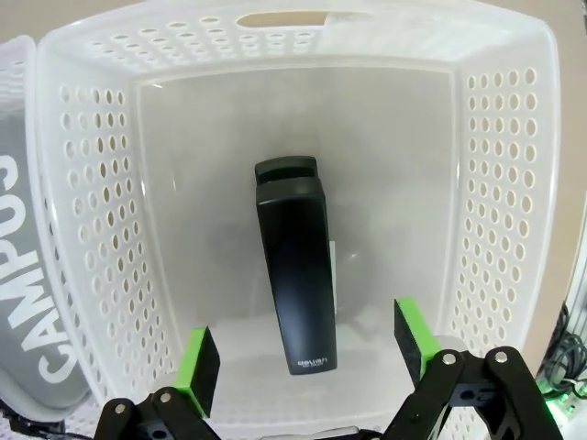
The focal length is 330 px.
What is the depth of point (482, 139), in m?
0.158
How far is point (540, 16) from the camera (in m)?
0.155
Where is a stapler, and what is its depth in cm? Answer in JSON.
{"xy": [295, 265], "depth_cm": 14.2}
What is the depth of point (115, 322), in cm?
14.3
